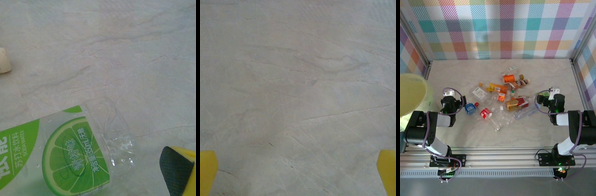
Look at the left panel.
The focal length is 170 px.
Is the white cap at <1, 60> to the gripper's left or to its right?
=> left
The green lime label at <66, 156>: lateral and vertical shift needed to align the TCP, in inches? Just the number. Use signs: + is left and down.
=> [+0.2, +0.2]
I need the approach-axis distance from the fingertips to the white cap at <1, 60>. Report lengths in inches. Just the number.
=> 5.5
